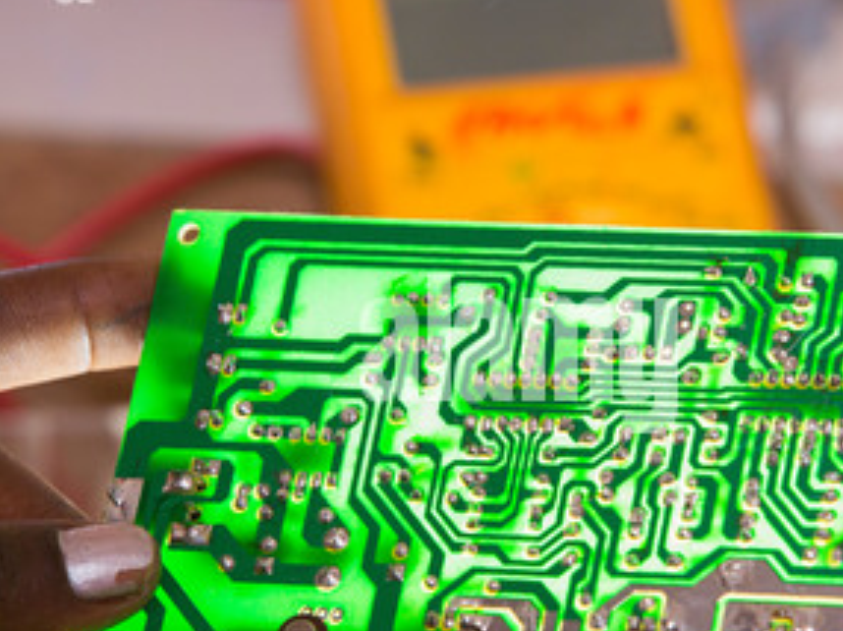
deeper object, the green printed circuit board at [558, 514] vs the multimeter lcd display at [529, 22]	multimeter lcd display
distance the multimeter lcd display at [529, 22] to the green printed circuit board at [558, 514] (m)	0.18
